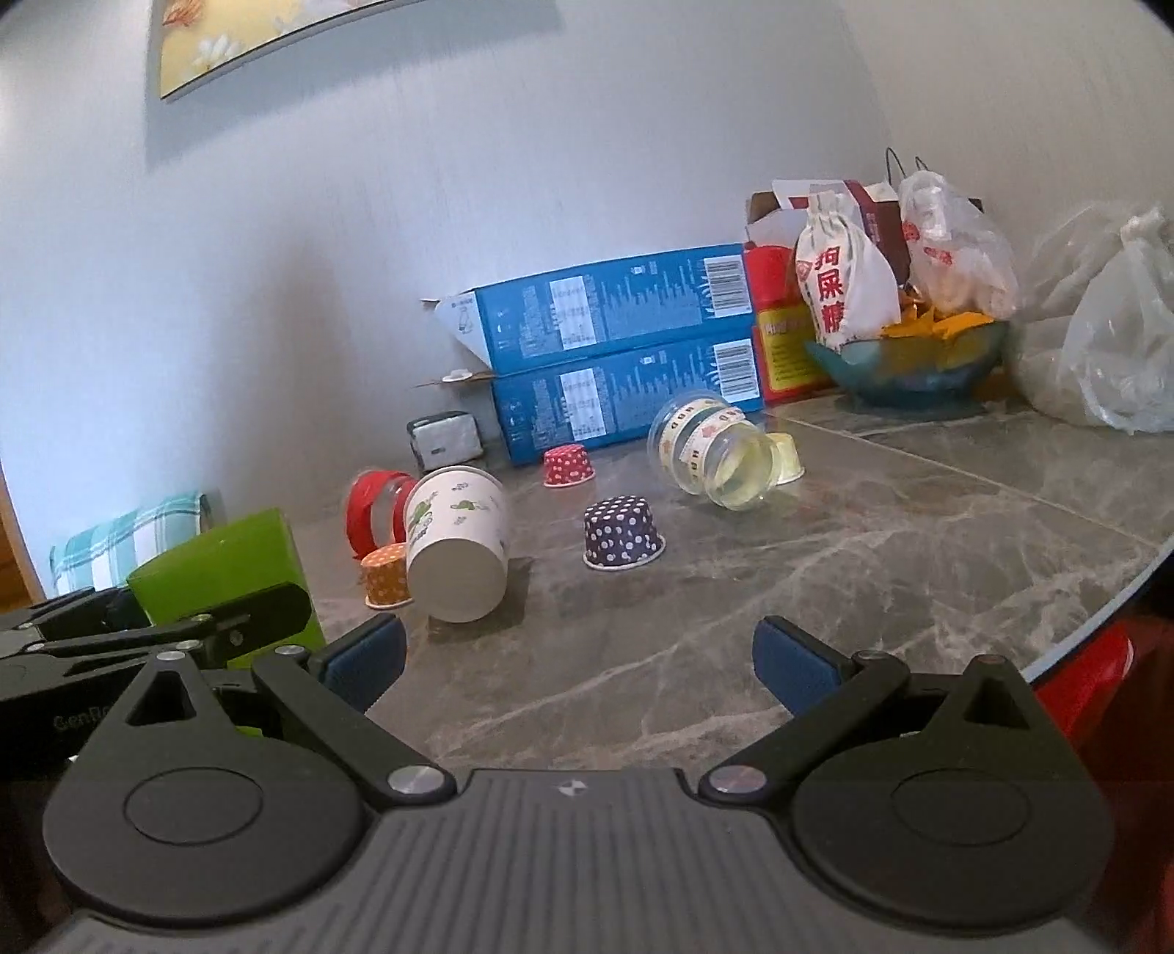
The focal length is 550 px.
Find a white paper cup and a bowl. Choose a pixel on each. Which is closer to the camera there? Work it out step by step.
White paper cup: pixel (458, 511), depth ~ 28.5 cm
Bowl: pixel (886, 372), depth ~ 45.6 cm
Compare the depths: 28.5 < 45.6
Answer: white paper cup
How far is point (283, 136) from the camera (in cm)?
67.3
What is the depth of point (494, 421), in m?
0.797
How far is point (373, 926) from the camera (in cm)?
3.3
